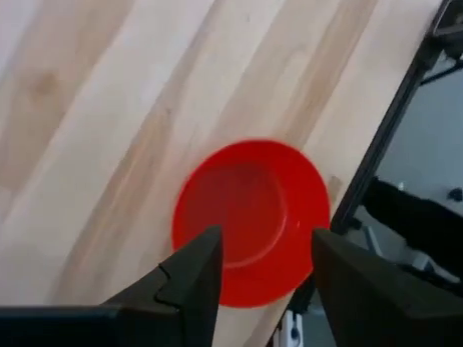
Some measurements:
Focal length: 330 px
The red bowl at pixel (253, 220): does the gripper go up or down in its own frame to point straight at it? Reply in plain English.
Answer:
For pointing at the red bowl at pixel (253, 220), the required vertical shift in the gripper's own frame is down.
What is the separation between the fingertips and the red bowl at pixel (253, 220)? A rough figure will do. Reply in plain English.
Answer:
Distance from the claw tips to the red bowl at pixel (253, 220) is estimated at 17 centimeters.
